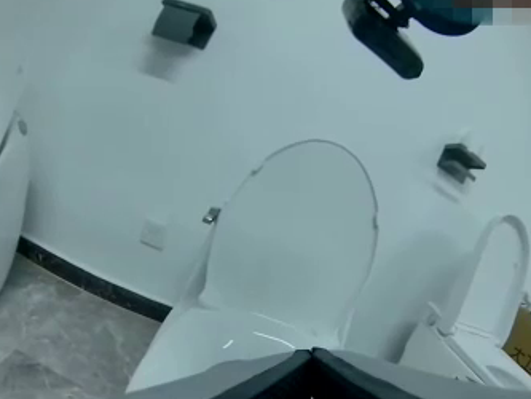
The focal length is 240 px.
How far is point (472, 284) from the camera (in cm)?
77.8
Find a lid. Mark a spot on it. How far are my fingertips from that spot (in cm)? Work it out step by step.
Where the fingertips would meet: pixel (319, 343), depth ≈ 11.0 cm
Lid: pixel (292, 246), depth ≈ 50.7 cm
Forward = object depth - fingertip depth = 50.7 - 11.0 = 39.7 cm
Right of the fingertips ≈ -3.0 cm
Down from the fingertips ≈ -2.3 cm
Distance = √(forward² + right² + down²) = √(39.7² + (-3.0)² + (-2.3)²) = 39.9 cm
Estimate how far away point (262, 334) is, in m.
0.44
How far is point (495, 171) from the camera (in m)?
0.93
